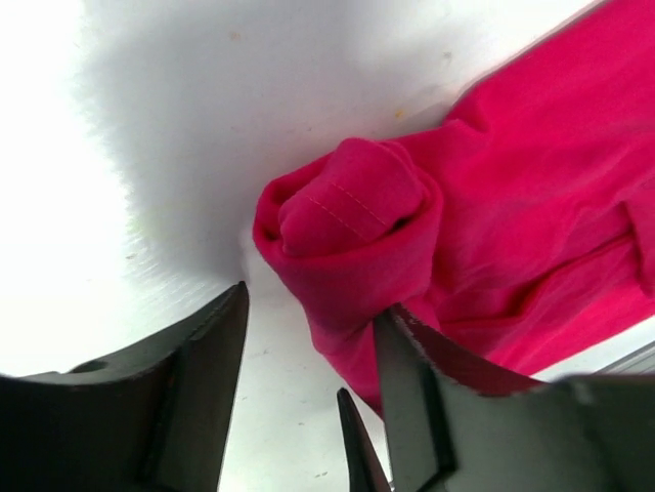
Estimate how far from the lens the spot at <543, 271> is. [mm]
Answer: ~195 millimetres
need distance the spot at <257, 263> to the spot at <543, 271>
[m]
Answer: ~0.140 metres
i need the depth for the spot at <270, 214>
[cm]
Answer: ~12.6 centimetres
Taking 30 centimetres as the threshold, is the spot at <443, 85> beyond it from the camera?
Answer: No
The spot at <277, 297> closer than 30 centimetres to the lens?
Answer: Yes
